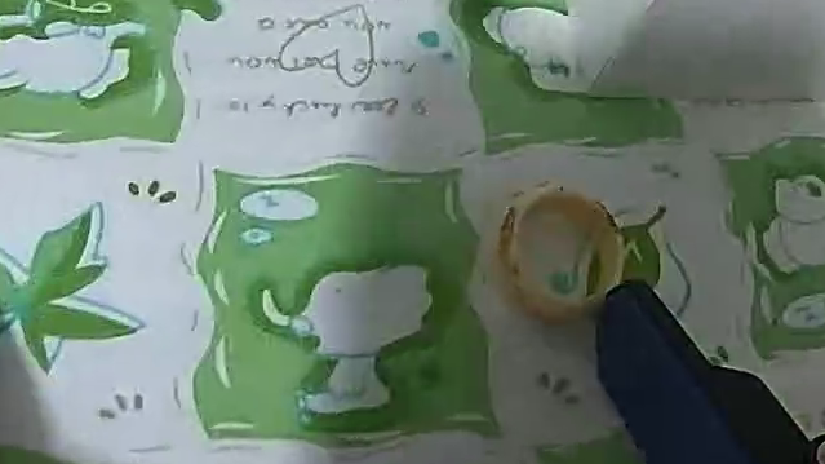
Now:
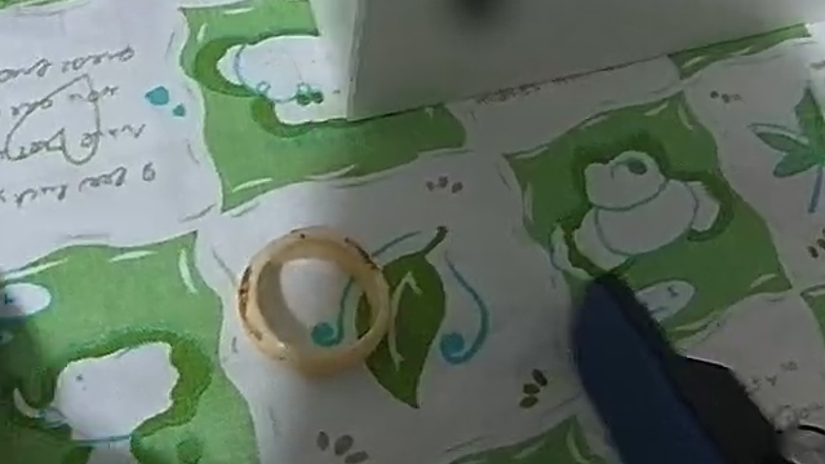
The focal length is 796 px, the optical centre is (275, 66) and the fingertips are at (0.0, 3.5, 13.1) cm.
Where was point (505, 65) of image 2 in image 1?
[729, 76]
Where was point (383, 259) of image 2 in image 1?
[619, 224]
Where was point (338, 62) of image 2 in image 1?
[590, 42]
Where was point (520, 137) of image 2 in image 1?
[728, 143]
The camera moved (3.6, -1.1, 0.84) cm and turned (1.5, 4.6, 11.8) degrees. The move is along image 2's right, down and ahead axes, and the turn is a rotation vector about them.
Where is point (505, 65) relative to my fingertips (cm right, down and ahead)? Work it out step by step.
Match in image 1: (729, 76)
Lens distortion: too large to triangulate
Depth ≈ 13.6 cm
Right of the camera = (x - centre x) · depth / focal length = (505 - 275) · 13.6 / 796 = 3.9 cm
Down from the camera = (y - centre y) · depth / focal length = (65 - 66) · 13.6 / 796 = 0.0 cm
From the fingertips = (right, down, depth) - fingertips = (3.9, 0.0, 13.6) - (0.0, 3.5, 13.1) = (3.9, -3.5, 0.5) cm
If I closed now, would that point be between the fingertips? no
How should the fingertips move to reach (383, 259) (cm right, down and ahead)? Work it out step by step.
Match in image 1: (619, 224)
Lens distortion: too large to triangulate
Depth ≈ 12.2 cm
Right of the camera = (x - centre x) · depth / focal length = (383 - 275) · 12.2 / 796 = 1.7 cm
Down from the camera = (y - centre y) · depth / focal length = (259 - 66) · 12.2 / 796 = 3.0 cm
From the fingertips = (right, down, depth) - fingertips = (1.7, 3.0, 12.2) - (0.0, 3.5, 13.1) = (1.7, -0.5, -0.9) cm
If I closed now, would that point be between the fingertips? yes
